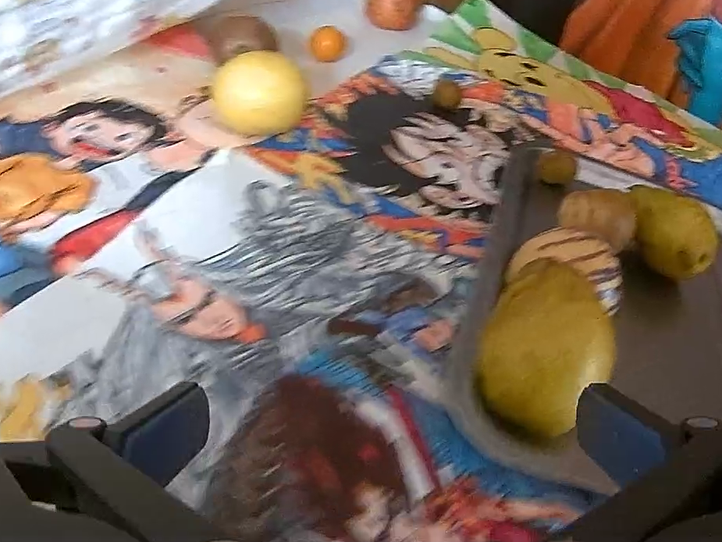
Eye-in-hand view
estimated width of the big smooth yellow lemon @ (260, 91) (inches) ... 2.4
